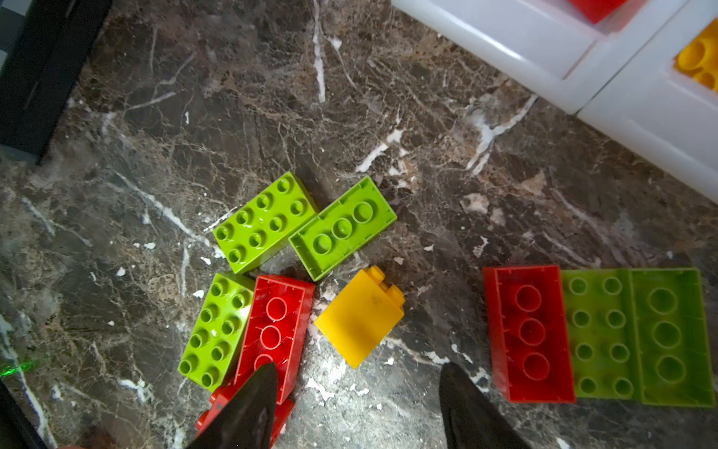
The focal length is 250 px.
If the yellow lego seen at [365, 311] tows the studs-up lime brick seen at [252, 234] behind it, which way is the pair heading in the image, right or left?
Options: right | left
Answer:
right
With y pointing up, when moving the mouse from the yellow lego seen at [365, 311] to the studs-up lime brick seen at [252, 234], is the vertical offset negative or positive?
Options: negative | positive
Answer:
positive
If each object's y is its pixel distance from the top edge of the image, which is farther from zero, the studs-up lime brick seen at [252, 234] or the yellow lego seen at [365, 311]?
Options: the studs-up lime brick | the yellow lego
Answer:
the yellow lego
In standard image pixel coordinates, would the check x(the yellow lego seen at [365, 311]) > x(the studs-up lime brick seen at [252, 234]) pass?
Options: no | yes
Answer:
yes
